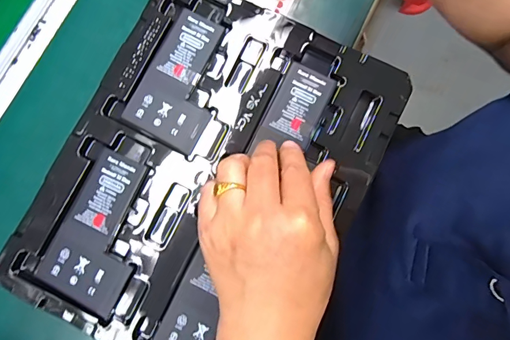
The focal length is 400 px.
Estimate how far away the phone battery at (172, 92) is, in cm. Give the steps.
Edge pixels: (217, 24), (153, 138)
Actual span: about 10.4 cm
Apparent span = sqrt((217 - 153)^2 + (138 - 24)^2) = 131 px
Depth = focal length * actual span / apparent span = 400 * 10.4 / 131 = 31.8 cm
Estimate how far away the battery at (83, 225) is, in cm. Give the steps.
Edge pixels: (141, 164), (69, 299)
Actual span: about 11.1 cm
Apparent span = sqrt((141 - 69)^2 + (299 - 164)^2) = 153 px
Depth = focal length * actual span / apparent span = 400 * 11.1 / 153 = 29.0 cm
